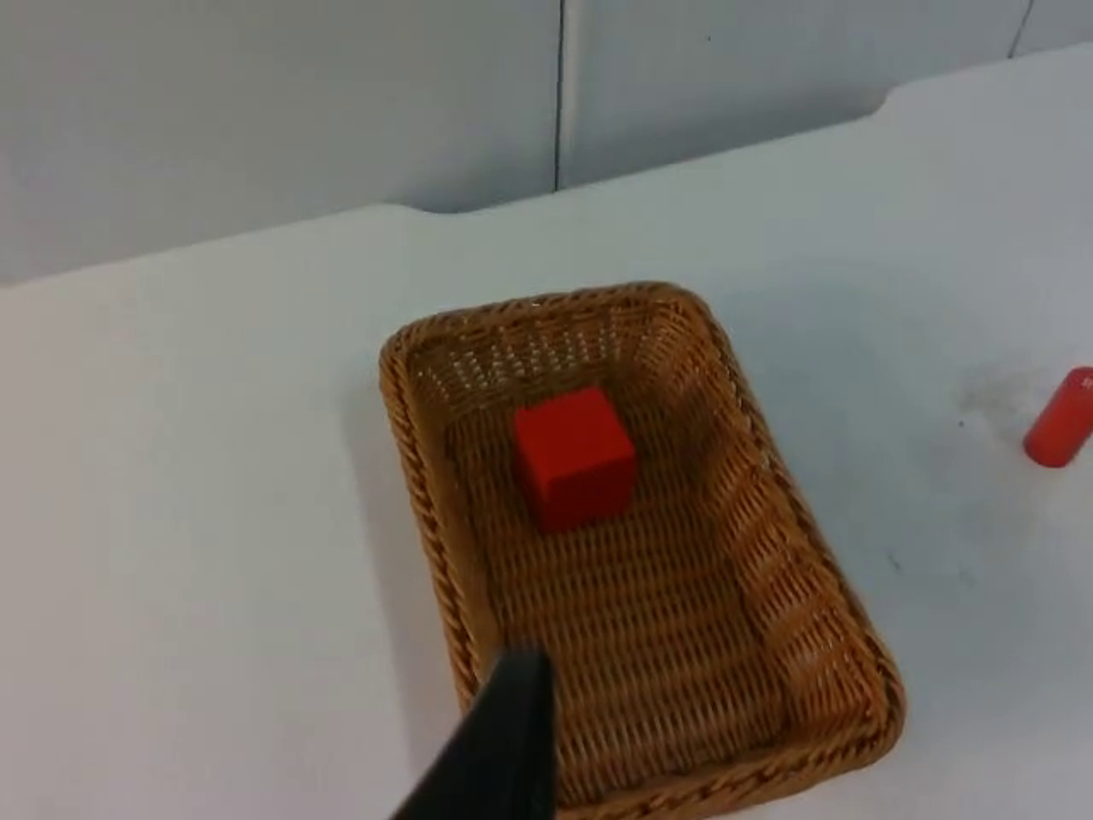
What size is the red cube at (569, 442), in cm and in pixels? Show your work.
True size ≈ 6.6 cm
Opposite edges: (556, 398), (592, 520)
Size in the image = √((592 - 556)² + (520 - 398)²) = 127 px
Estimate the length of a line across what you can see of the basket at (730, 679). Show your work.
True size ≈ 18.4 cm
Opposite edges: (438, 599), (806, 507)
Size in the image = √((806 - 438)² + (599 - 507)²) = 379 px
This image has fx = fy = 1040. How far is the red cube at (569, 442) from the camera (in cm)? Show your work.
Distance = focal length · true size / size in the image = 1040 · 6.6 / 127 = 54.0 cm
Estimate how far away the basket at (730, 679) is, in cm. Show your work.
Distance = focal length · true size / size in the image = 1040 · 18.4 / 379 = 50.5 cm
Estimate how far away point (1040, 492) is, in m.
0.598
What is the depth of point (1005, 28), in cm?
83.4
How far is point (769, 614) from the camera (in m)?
0.514
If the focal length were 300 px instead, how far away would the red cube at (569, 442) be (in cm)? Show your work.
Distance = focal length · true size / size in the image = 300 · 6.6 / 127 = 15.6 cm
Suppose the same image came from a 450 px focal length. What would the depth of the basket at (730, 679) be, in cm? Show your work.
Distance = focal length · true size / size in the image = 450 · 18.4 / 379 = 21.8 cm
